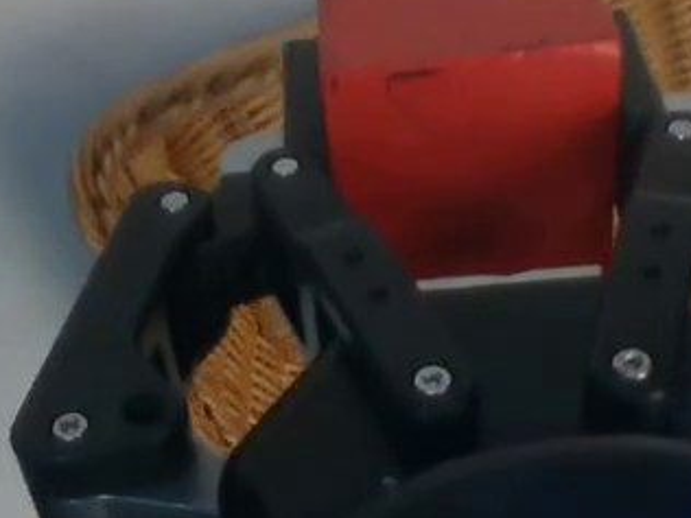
Between the spot at column 27, row 138 and the spot at column 86, row 357, the lens is nearest to the spot at column 86, row 357.
The spot at column 377, row 75 lies at roughly 0.187 m from the camera.
The estimated depth of the spot at column 7, row 328 from the camera is 0.485 m.
